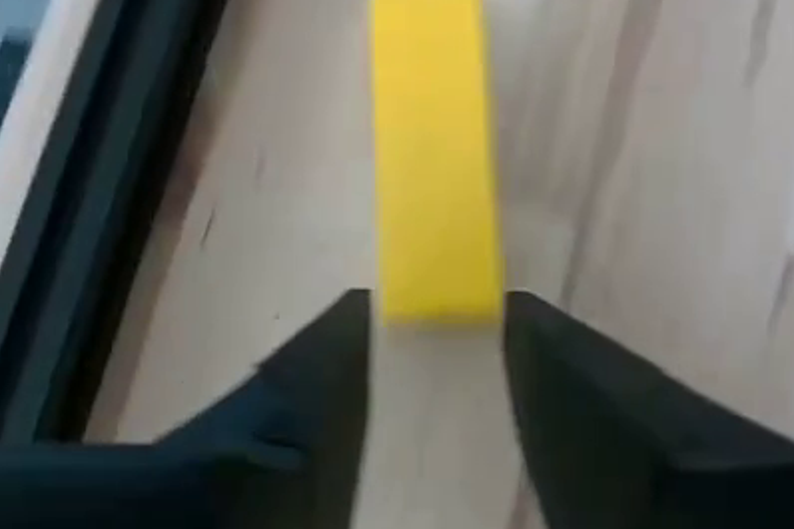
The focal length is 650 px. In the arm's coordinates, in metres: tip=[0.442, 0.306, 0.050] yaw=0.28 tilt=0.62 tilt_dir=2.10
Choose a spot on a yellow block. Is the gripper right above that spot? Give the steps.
Yellow block: pixel (435, 140)
Spot straight below the gripper: (440, 319)
Gap right in the picture ≈ 0.001 m
Gap up in the picture ≈ 0.027 m
Picture right, in the arm's axes = (cos(yaw), sin(yaw)) = (cos(0.28), sin(0.28)) = (0.961, 0.276)
Picture up, in the arm's axes = (-sin(yaw), cos(yaw)) = (-0.276, 0.961)
Move = gap right × picture right + gap up × picture up = 0.001 × (0.961, 0.276) + 0.027 × (-0.276, 0.961) = (-0.006, 0.026) m
Target = tip + move = (0.442, 0.306) + (-0.006, 0.026) = (0.436, 0.332) m
Length of the move = √((-0.006)² + 0.026²) = 0.027 m
Lined up (within 0.02 m)? 0.027 ≥ 0.02, so no
